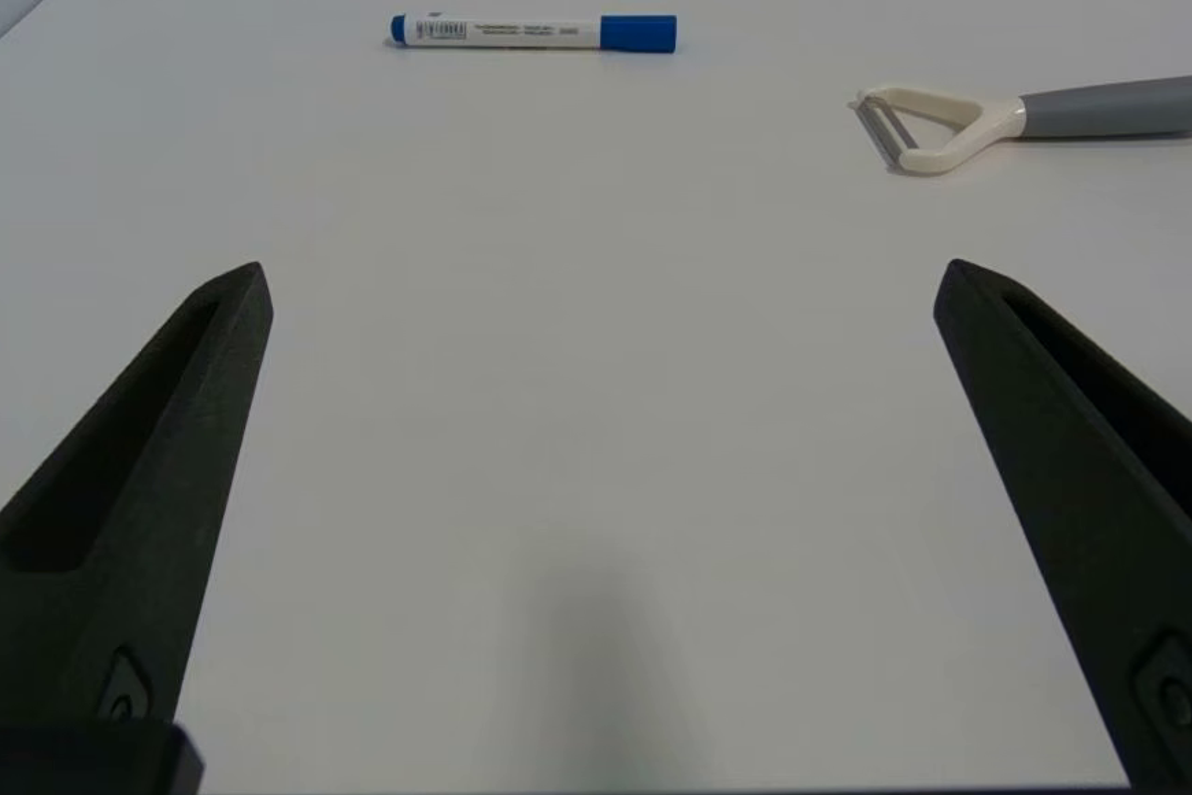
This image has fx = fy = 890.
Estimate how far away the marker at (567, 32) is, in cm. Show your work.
Actual span ≈ 14.7 cm
Edges: (391, 31), (676, 34)
Apparent span = sqrt((676 - 391)^2 + (34 - 31)^2) = 285 px
Distance from the camera = focal length * actual span / apparent span = 890 * 14.7 / 285 = 45.9 cm
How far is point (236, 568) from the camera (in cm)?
22.2
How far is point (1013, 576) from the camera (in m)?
0.214
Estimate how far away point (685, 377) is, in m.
0.270
